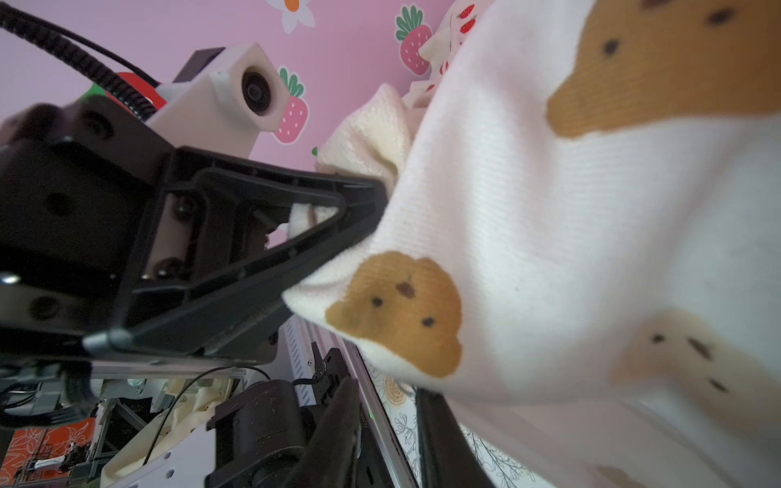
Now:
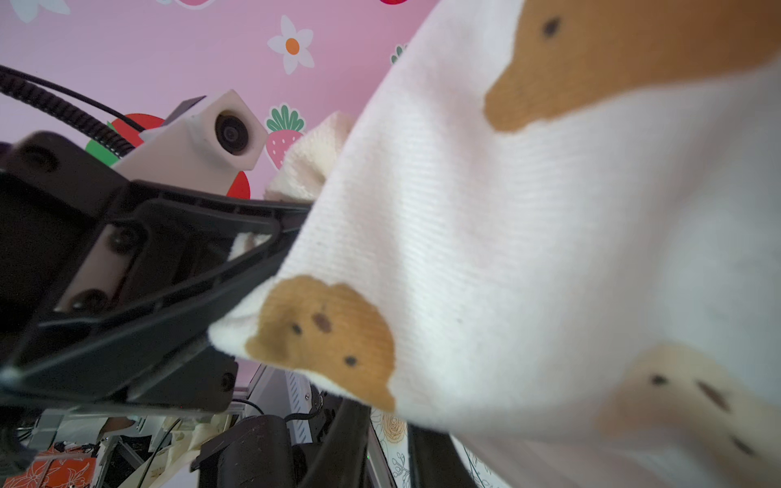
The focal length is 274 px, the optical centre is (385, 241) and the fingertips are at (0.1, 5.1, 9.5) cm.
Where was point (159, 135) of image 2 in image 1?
[185, 93]
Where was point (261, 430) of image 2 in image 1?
[273, 393]
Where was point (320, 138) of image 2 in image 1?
[379, 115]
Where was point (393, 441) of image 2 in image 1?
[396, 403]
